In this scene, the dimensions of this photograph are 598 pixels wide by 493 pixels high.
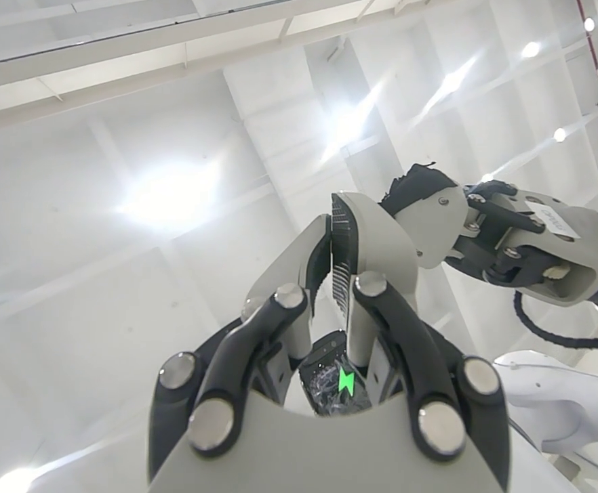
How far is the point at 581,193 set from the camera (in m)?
3.668

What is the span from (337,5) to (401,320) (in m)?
2.624

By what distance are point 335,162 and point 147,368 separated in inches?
82.13

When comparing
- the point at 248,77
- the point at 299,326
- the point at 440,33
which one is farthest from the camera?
the point at 440,33

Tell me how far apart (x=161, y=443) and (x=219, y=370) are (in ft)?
0.054

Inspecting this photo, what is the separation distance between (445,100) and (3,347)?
4.070 meters

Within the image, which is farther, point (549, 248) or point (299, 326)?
point (549, 248)

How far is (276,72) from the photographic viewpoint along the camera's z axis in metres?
2.238

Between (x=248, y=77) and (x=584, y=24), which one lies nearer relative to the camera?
(x=248, y=77)

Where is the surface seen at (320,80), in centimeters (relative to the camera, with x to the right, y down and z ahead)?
(21.5, -161.5, 271.9)

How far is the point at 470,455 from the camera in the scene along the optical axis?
60mm

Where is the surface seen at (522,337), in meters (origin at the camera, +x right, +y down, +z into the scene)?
(2.571, 1.024, 3.341)

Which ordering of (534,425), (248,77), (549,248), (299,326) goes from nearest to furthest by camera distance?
1. (299,326)
2. (549,248)
3. (534,425)
4. (248,77)

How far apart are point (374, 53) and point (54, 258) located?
305.3 centimetres

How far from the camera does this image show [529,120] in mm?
3223

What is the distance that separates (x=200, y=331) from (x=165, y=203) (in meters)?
0.998

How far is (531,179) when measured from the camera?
3.304 meters

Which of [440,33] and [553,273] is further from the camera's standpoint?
[440,33]

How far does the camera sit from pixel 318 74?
269.6cm

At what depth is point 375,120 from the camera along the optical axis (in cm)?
269.6

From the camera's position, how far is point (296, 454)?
64mm

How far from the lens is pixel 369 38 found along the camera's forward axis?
2.597 meters

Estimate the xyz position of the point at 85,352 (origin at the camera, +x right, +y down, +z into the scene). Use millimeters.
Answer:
(-1437, 697, 2344)
